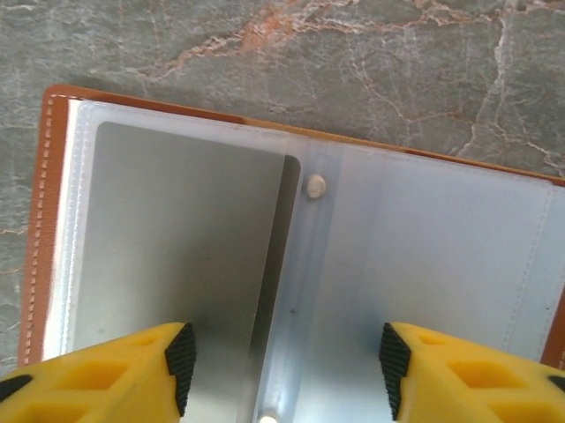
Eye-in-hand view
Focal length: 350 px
Question: Would a gripper starting at the right edge of the image have more or less risk of hitting the opened card holder at x=424, y=247 than one at the left edge?
Answer: more

Question: Reading the photo right to left like a line of Arabic text, do you come to the opened card holder at x=424, y=247 before or after the photo's centre?
Answer: before

